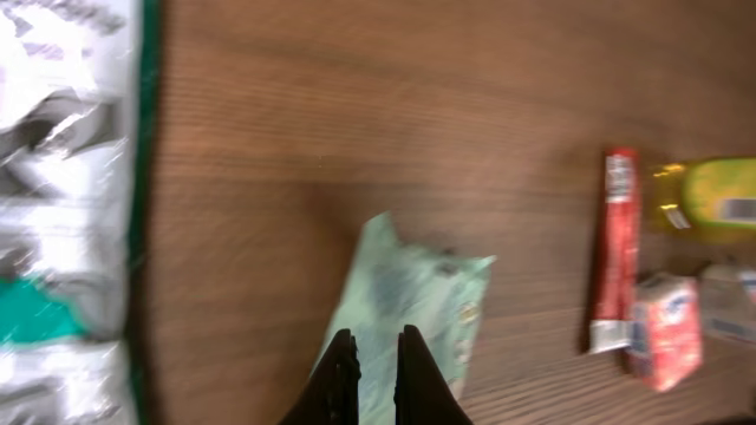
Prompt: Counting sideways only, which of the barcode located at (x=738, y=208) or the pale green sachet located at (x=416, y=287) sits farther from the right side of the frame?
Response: the pale green sachet

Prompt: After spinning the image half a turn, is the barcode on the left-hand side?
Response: yes

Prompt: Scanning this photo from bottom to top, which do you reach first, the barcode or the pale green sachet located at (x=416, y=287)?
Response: the pale green sachet

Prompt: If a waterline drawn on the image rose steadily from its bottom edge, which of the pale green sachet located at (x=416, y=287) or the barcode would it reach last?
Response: the barcode

